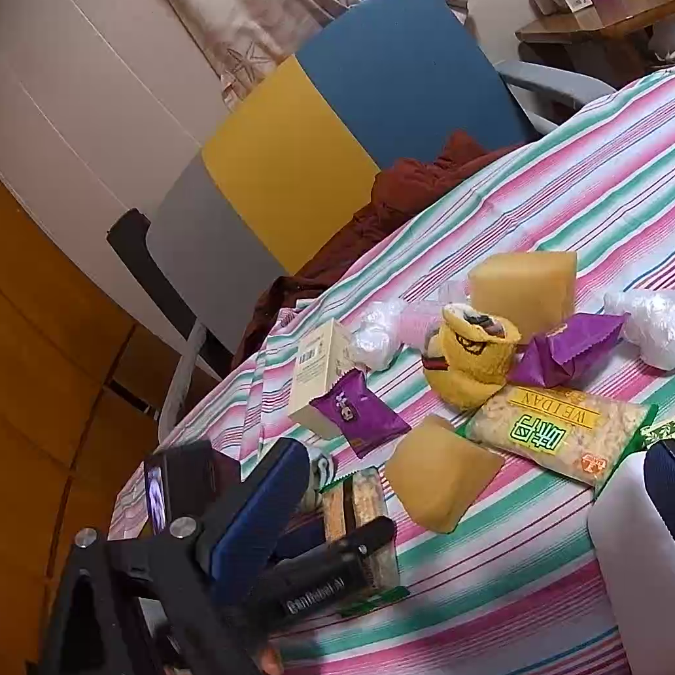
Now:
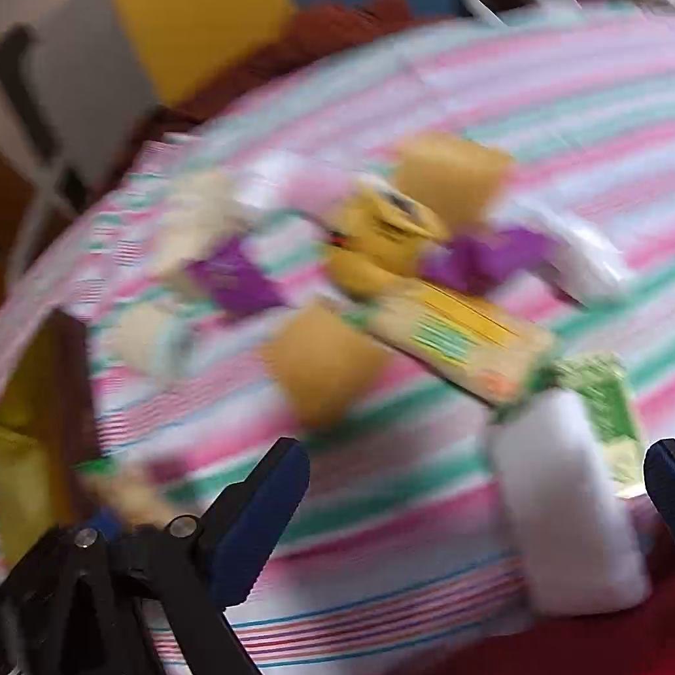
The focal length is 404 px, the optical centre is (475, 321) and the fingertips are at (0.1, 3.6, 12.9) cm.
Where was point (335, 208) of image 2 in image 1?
[431, 336]
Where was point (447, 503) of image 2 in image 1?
[554, 584]
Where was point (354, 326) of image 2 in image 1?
[460, 436]
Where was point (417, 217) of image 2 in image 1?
[491, 328]
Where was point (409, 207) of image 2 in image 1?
[483, 321]
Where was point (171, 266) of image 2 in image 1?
[304, 407]
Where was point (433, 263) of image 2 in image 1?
[518, 367]
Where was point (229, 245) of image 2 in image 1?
[353, 384]
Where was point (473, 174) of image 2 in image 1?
[534, 278]
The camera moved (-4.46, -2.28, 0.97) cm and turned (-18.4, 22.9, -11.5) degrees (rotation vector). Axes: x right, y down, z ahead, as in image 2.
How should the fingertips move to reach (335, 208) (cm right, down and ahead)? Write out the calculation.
Match in image 1: (431, 336)
Lens distortion: too large to triangulate
Depth by eye ≈ 21.7 cm
Right of the camera ≈ -8.1 cm
Down from the camera ≈ -6.6 cm
From the fingertips = (right, down, depth) − fingertips = (-8.1, -6.6, 21.7) − (0.1, 3.6, 12.9) = (-8.2, -10.2, 8.8) cm
Between the fingers? no
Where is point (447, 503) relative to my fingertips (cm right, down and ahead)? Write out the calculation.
Match in image 1: (554, 584)
Lens distortion: too large to triangulate
Depth by eye ≈ 20.0 cm
Right of the camera ≈ -1.5 cm
Down from the camera ≈ 9.7 cm
From the fingertips = (right, down, depth) − fingertips = (-1.5, 9.7, 20.0) − (0.1, 3.6, 12.9) = (-1.6, 6.1, 7.1) cm
Between the fingers? no
